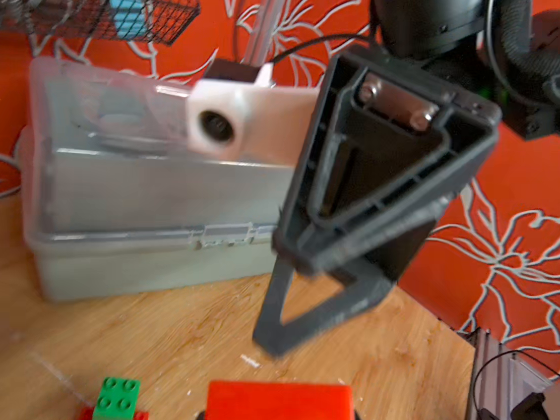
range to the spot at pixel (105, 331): 400 mm
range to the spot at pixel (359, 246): 118 mm
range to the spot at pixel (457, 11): 175 mm
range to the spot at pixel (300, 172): 129 mm
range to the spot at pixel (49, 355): 357 mm
